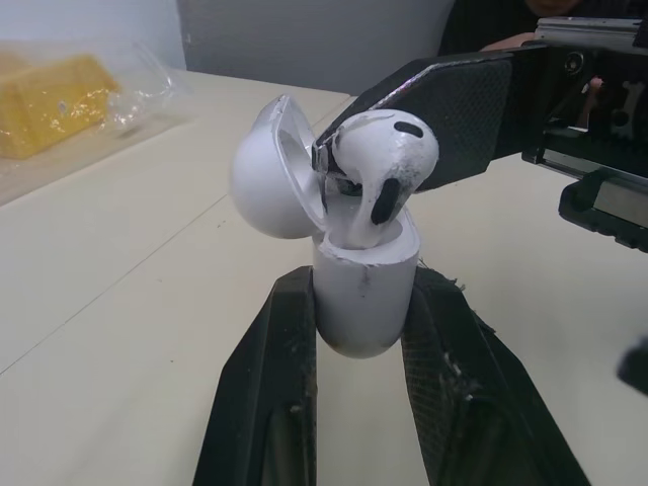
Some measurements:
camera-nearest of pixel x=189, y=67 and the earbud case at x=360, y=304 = earbud case at x=360, y=304
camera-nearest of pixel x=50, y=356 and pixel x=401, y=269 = pixel x=401, y=269
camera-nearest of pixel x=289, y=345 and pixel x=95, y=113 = pixel x=289, y=345
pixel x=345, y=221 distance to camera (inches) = 3
